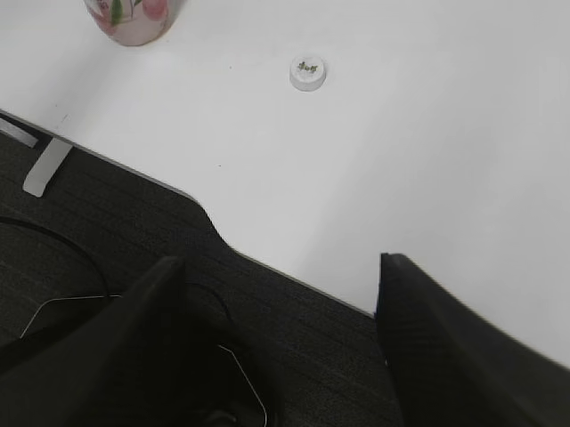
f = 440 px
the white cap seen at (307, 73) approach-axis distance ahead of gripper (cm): 27.1
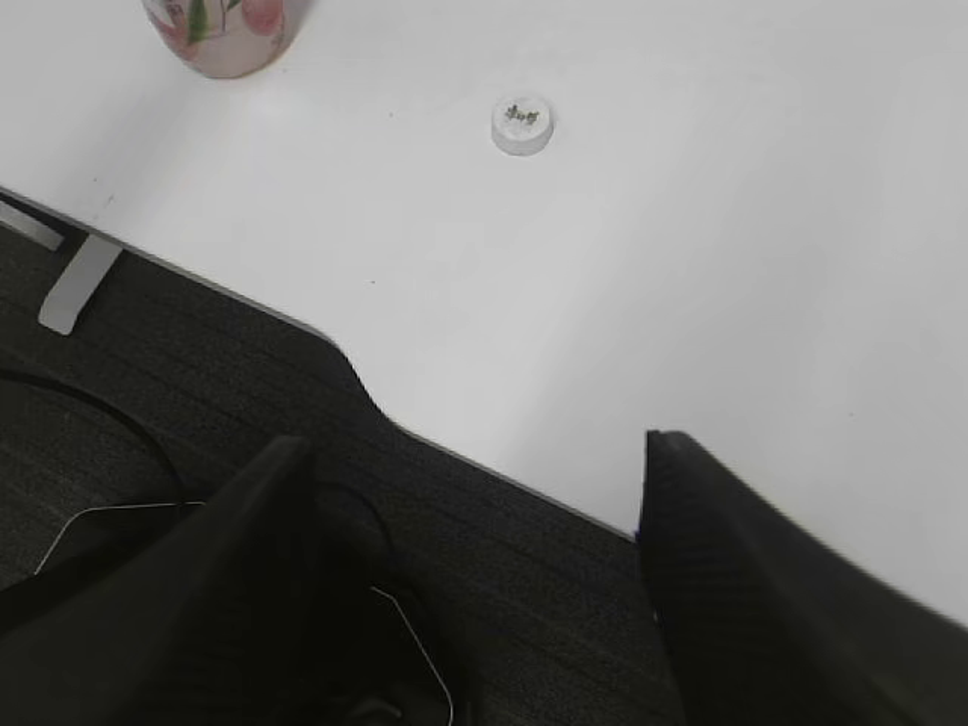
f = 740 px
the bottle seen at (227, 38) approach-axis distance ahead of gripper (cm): 29.9
